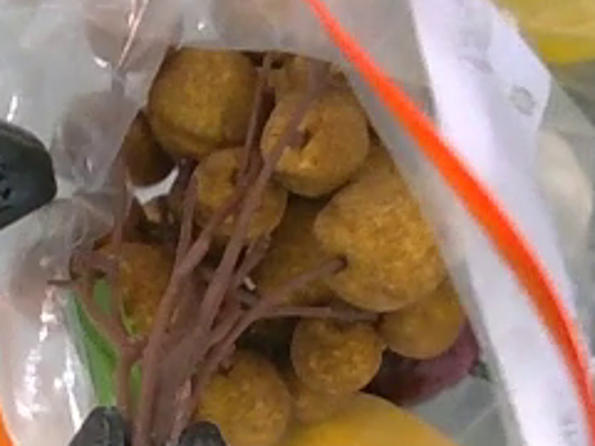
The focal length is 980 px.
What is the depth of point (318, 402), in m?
0.254
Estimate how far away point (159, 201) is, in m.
0.221
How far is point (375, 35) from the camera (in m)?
0.178
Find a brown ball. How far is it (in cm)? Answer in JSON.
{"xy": [338, 355], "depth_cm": 23.8}
